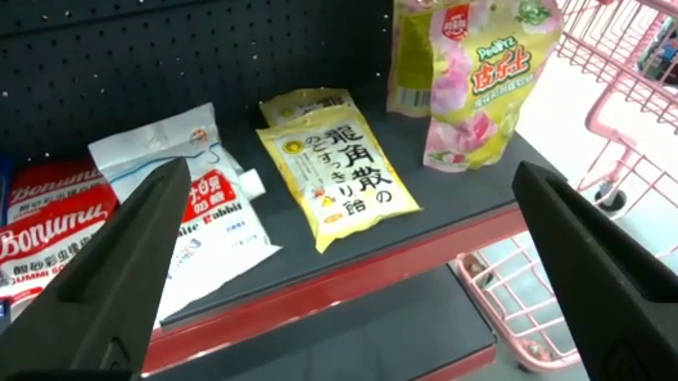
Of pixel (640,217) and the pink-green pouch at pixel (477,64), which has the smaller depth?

The nearer one is the pink-green pouch at pixel (477,64).

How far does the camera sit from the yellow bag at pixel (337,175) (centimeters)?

Looks like 49.3 centimeters.

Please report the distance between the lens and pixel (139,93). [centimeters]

52.2 centimeters or so.

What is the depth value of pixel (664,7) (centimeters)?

Maybe 42.3 centimeters.

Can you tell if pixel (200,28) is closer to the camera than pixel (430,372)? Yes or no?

yes

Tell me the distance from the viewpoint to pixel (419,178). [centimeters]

Somewhere near 53.6 centimeters.

